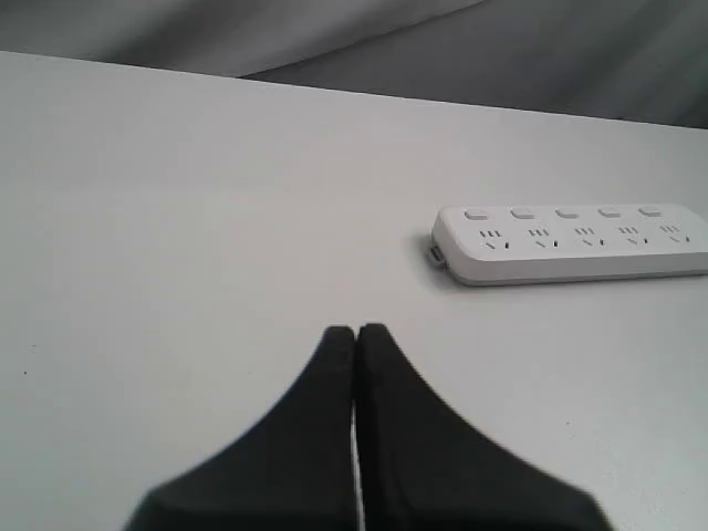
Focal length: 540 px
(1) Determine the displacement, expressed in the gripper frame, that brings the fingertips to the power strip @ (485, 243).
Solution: Right 3.7 in / down 2.7 in / forward 10.5 in
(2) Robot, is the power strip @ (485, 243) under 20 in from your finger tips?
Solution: Yes
